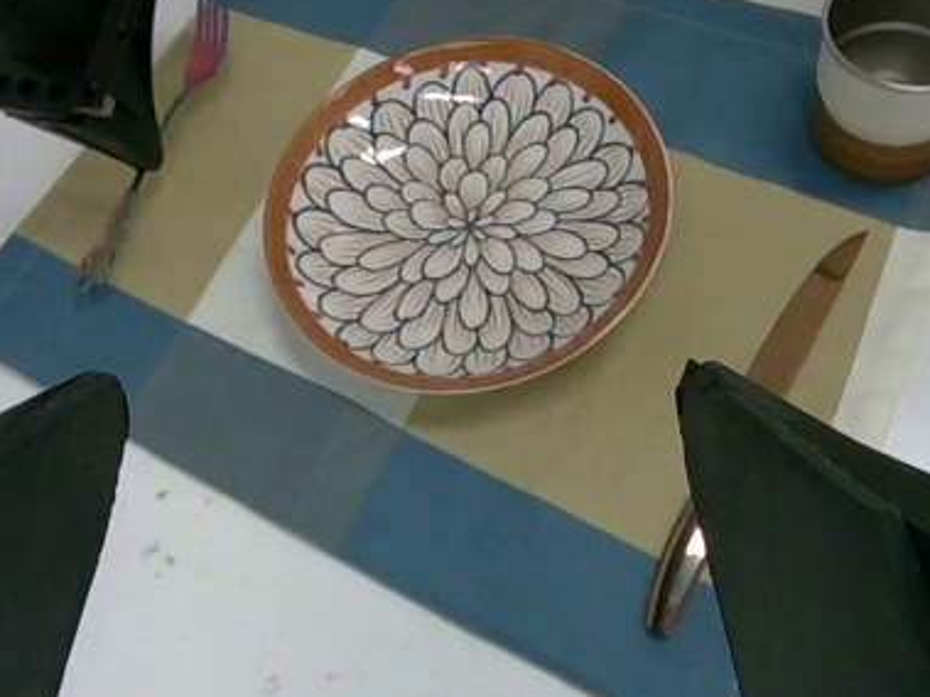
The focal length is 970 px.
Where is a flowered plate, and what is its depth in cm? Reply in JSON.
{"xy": [469, 202], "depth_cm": 51.0}
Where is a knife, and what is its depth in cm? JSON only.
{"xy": [791, 337], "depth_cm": 44.6}
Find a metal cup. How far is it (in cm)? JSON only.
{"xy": [916, 30], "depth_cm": 46.3}
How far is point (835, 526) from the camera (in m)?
0.093
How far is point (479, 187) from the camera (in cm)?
51.3
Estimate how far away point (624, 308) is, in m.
0.435
